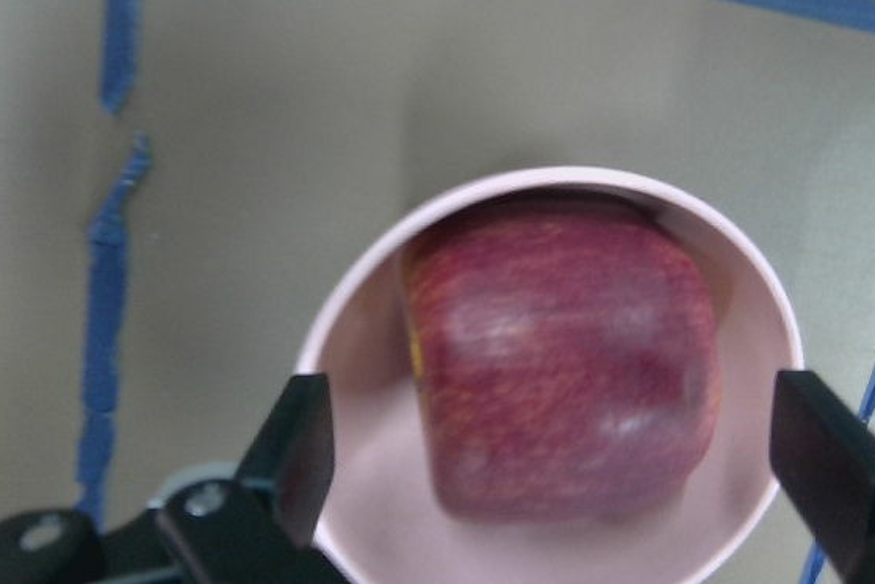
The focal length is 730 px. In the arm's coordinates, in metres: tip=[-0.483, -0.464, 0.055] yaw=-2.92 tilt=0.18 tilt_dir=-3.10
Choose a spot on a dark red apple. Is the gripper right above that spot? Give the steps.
Dark red apple: at (562, 379)
Going straight down, the gripper lands at: (549, 395)
Gap right in the image ≈ 0.002 m
Gap up in the image ≈ 0.006 m
Image right, in the arm's axes = (cos(yaw), sin(yaw)) = (cos(-2.92), sin(-2.92)) = (-0.976, -0.220)
Image up, in the arm's axes = (-sin(yaw), cos(yaw)) = (0.220, -0.976)
Move = gap right * image right + gap up * image up = 0.002 * (-0.976, -0.220) + 0.006 * (0.220, -0.976) = (-0.001, -0.006) m
New position = tip + move = (-0.483, -0.464) + (-0.001, -0.006) = (-0.484, -0.470) m
Distance to move = sqrt((-0.001)^2 + (-0.006)^2) = 0.006 m
Lined up (within 0.02 m)? 0.006 < 0.02, so yes
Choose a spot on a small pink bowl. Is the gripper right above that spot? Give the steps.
Small pink bowl: at (360, 317)
Going straight down, the gripper lands at: (549, 395)
Gap right in the image ≈ -0.040 m
Gap up in the image ≈ 0.012 m
Image right, in the arm's axes = (cos(yaw), sin(yaw)) = (cos(-2.92), sin(-2.92)) = (-0.976, -0.220)
Image up, in the arm's axes = (-sin(yaw), cos(yaw)) = (0.220, -0.976)
Move = gap right * image right + gap up * image up = -0.040 * (-0.976, -0.220) + 0.012 * (0.220, -0.976) = (0.042, -0.003) m
New position = tip + move = (-0.483, -0.464) + (0.042, -0.003) = (-0.441, -0.467) m
Distance to move = sqrt(0.042^2 + (-0.003)^2) = 0.042 m
Lined up (within 0.02 m)? 0.042 >= 0.02, so no
